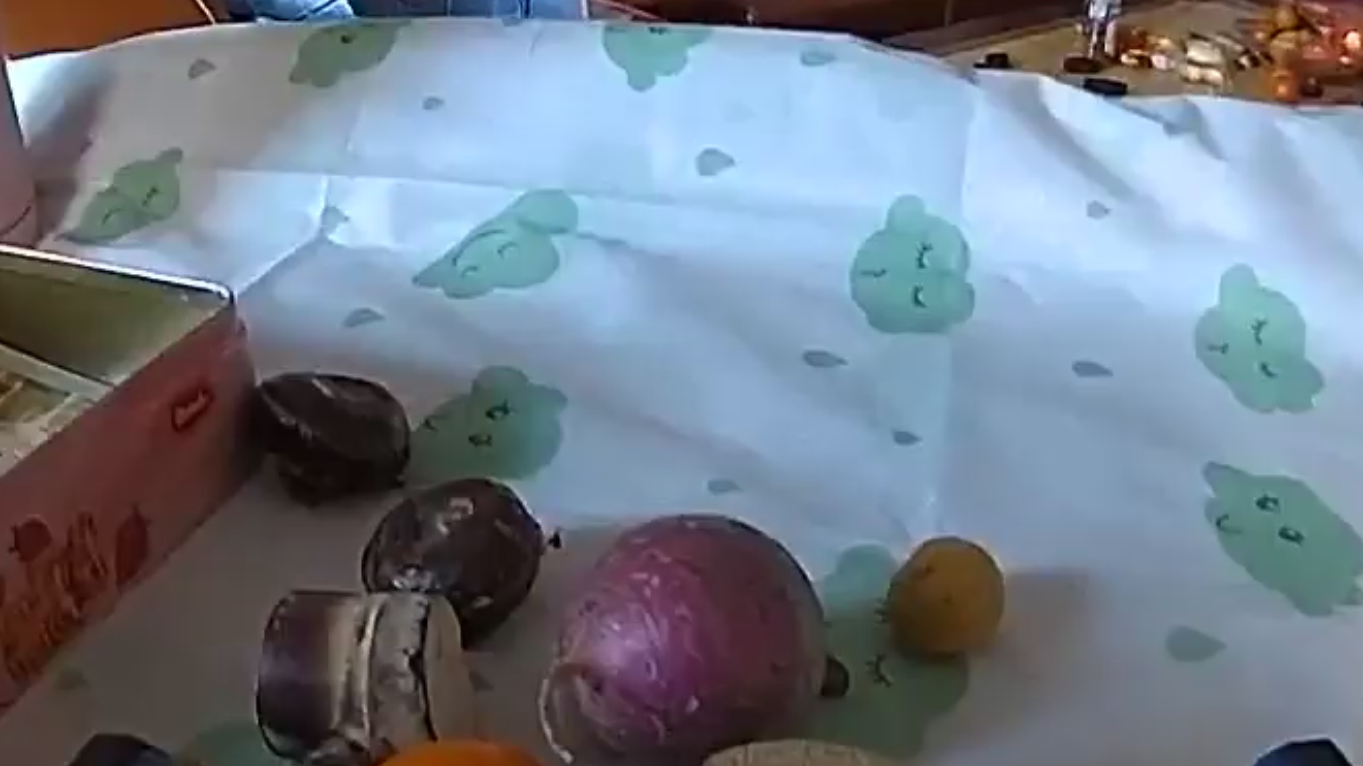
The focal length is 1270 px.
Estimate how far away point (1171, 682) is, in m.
0.260
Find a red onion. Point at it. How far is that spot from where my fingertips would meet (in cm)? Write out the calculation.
Where the fingertips would meet: at (717, 732), depth ≈ 12.9 cm
Red onion: at (696, 643), depth ≈ 21.8 cm
Forward = object depth − fingertip depth = 21.8 − 12.9 = 8.9 cm
Right of the fingertips ≈ -0.3 cm
Down from the fingertips ≈ 0.9 cm
Straight-line distance = √(forward² + right² + down²) = √(8.9² + (-0.3)² + 0.9²) = 9.0 cm
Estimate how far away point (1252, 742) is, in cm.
24.3
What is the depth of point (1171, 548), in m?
0.301
